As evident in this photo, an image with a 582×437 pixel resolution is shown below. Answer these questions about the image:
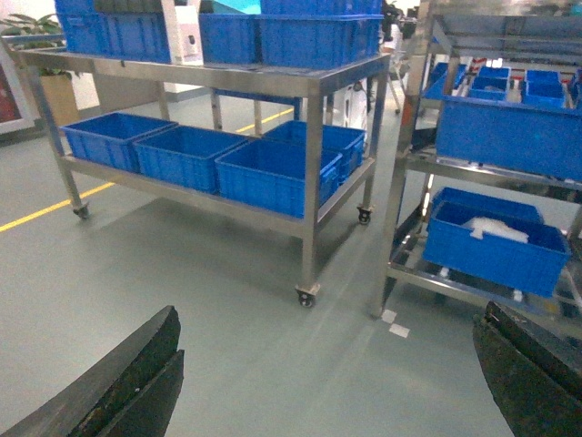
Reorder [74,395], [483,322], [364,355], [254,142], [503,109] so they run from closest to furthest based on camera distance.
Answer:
[74,395], [483,322], [503,109], [364,355], [254,142]

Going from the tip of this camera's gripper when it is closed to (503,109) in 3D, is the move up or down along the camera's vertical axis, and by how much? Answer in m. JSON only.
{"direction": "up", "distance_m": 0.346}

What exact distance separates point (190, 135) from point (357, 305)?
1184 mm

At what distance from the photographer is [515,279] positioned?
123.3cm

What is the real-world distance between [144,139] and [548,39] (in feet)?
5.23

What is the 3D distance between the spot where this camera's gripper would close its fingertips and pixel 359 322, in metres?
1.42

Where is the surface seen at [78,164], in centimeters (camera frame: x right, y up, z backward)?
(-113.0, 32.6, -187.0)

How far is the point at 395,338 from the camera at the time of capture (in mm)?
1396

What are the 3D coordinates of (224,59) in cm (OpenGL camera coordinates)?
(-30.4, 67.7, -147.3)

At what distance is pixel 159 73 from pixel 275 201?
2.099 ft

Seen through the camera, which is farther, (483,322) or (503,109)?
(503,109)

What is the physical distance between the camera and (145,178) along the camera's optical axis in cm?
167.3

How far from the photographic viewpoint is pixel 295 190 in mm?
1337

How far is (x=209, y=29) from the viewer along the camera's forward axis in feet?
4.71

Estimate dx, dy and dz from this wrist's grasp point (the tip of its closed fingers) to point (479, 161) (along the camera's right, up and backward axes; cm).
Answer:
(51.5, 21.7, -97.0)

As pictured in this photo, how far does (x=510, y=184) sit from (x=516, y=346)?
3.494 ft

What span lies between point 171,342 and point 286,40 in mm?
1449

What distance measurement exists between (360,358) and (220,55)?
128.6 cm

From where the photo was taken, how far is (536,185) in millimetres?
971

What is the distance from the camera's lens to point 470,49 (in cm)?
135.2

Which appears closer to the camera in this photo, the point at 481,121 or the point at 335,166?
the point at 481,121

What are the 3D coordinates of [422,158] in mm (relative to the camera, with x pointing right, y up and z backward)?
(370, 209, -1111)

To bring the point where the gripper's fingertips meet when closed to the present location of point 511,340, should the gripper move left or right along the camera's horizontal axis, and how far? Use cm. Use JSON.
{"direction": "right", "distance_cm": 4.1}

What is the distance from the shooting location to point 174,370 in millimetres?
93

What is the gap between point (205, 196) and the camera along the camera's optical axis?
1531 millimetres

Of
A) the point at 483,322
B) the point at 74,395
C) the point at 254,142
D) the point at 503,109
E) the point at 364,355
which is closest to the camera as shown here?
the point at 74,395

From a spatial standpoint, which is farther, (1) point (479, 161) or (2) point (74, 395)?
(1) point (479, 161)
